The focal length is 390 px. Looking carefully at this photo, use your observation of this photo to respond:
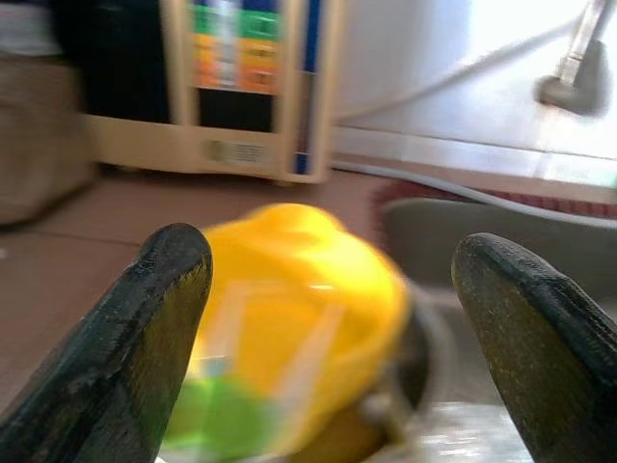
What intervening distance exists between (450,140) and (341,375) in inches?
16.86

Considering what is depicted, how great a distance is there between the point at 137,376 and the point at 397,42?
0.472 metres

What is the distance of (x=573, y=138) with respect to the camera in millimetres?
490

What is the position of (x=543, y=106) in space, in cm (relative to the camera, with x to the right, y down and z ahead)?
(29.0, -15.2, 47.2)

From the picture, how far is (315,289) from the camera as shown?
18.6cm

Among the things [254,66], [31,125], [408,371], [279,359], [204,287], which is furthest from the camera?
[254,66]

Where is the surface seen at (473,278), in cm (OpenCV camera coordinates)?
(4.0, 1.2, 9.2)

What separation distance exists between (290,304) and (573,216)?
410 mm

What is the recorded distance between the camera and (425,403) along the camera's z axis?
160 mm

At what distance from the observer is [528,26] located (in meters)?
0.431

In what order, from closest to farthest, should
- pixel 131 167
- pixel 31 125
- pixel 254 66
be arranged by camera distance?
1. pixel 31 125
2. pixel 254 66
3. pixel 131 167

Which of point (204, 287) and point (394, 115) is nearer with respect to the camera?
point (204, 287)

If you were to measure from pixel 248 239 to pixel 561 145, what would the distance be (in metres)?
0.471

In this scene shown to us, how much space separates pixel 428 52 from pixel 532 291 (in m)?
0.448

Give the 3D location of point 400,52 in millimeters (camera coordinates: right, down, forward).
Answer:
(108, -207, 450)

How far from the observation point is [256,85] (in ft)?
1.033

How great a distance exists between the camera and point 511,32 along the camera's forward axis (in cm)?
43.4

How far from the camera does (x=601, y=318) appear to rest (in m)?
0.063

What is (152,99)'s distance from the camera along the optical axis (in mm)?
321

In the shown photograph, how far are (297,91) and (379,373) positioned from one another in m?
0.233

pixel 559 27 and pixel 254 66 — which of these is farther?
pixel 559 27

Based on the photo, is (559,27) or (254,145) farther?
(559,27)

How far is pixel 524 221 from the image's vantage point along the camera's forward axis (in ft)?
1.446
